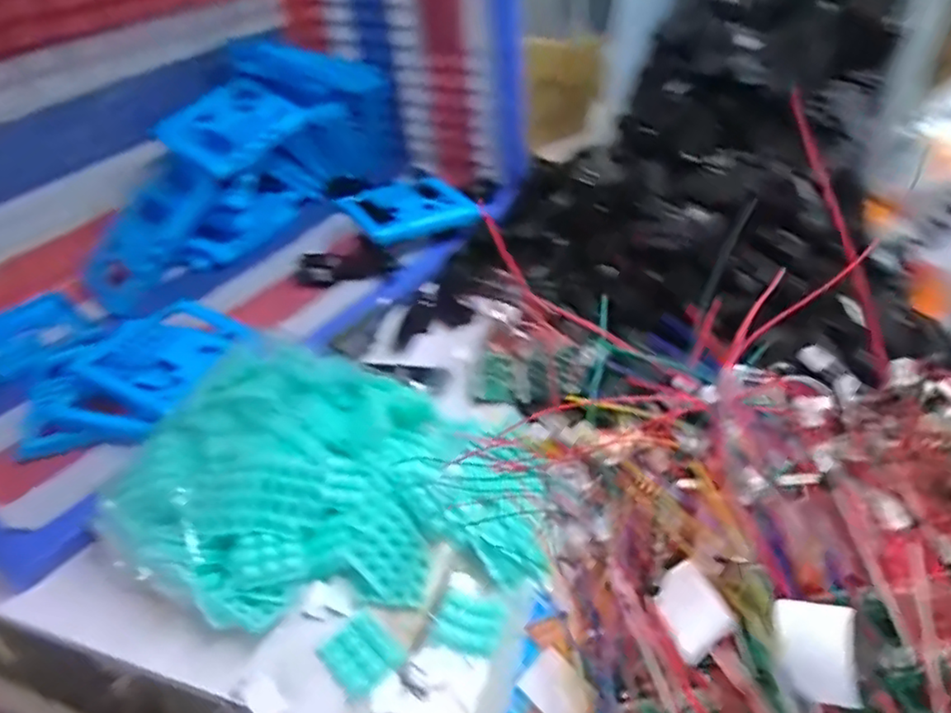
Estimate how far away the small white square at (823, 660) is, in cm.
19.9
